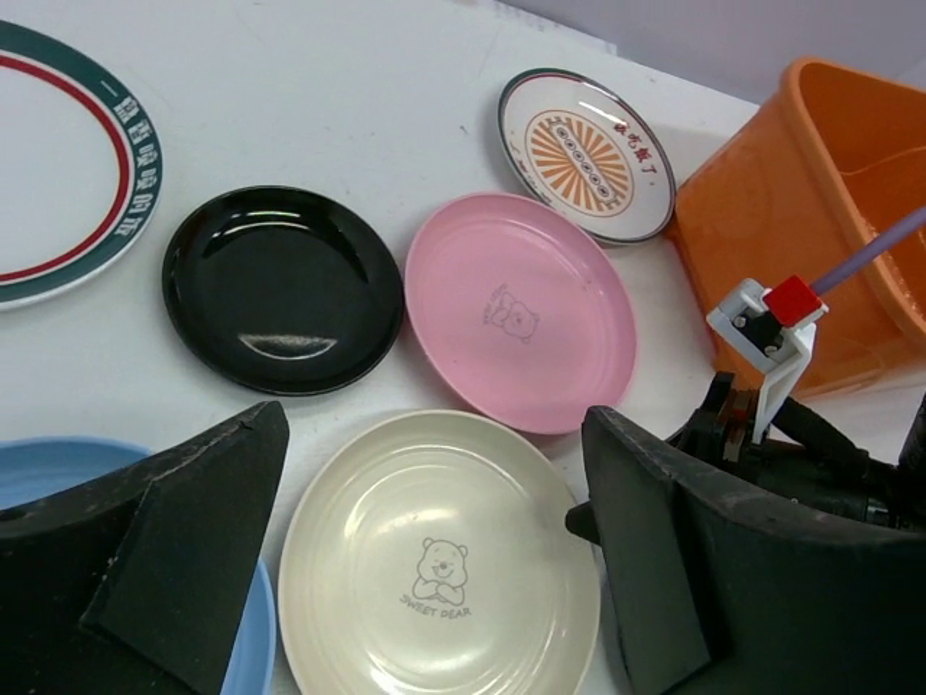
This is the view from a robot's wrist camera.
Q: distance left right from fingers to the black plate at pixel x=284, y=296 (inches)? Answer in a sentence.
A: In the left-right direction, the black plate at pixel x=284, y=296 is displaced from the claw by 4.1 in to the left.
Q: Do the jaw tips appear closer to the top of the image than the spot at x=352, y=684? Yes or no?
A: Yes.
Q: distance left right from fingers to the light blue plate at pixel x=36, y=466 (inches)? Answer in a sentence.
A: In the left-right direction, the light blue plate at pixel x=36, y=466 is displaced from the claw by 7.8 in to the left.
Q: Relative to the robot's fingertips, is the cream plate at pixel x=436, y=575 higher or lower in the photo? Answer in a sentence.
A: In the photo, the cream plate at pixel x=436, y=575 appears lower than the robot's fingertips.
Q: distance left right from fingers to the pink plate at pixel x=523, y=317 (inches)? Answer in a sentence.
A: In the left-right direction, the pink plate at pixel x=523, y=317 is displaced from the claw by 2.3 in to the right.
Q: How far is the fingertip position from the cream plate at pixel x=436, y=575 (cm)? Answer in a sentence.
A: Right now, the cream plate at pixel x=436, y=575 is 23.0 cm from the gripper tips.
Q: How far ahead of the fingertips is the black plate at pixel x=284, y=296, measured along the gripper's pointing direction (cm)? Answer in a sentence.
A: The forward distance from the fingertips along the tool axis to the black plate at pixel x=284, y=296 is 18.0 cm.
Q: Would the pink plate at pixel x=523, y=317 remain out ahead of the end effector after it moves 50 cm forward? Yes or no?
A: no
